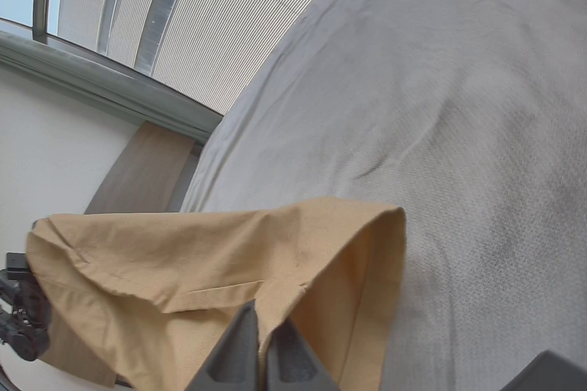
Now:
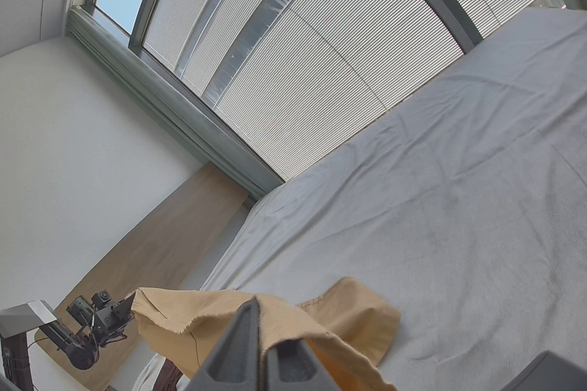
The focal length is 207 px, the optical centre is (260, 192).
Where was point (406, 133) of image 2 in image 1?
[318, 12]
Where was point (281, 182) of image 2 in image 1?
[221, 117]
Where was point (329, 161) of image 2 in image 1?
[258, 75]
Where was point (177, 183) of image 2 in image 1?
[118, 152]
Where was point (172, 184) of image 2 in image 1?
[113, 155]
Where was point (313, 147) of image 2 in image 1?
[243, 70]
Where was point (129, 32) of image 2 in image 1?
[30, 25]
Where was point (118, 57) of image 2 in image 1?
[27, 53]
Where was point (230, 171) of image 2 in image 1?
[168, 123]
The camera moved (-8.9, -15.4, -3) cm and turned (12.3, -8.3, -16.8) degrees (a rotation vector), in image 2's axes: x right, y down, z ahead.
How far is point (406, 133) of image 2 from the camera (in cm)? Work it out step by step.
Same point in image 1: (318, 12)
Lens distortion: too large to triangulate
Depth ≈ 56.1 cm
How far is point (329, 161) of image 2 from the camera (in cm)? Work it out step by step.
Same point in image 1: (258, 75)
Lens distortion: too large to triangulate
Depth ≈ 98.3 cm
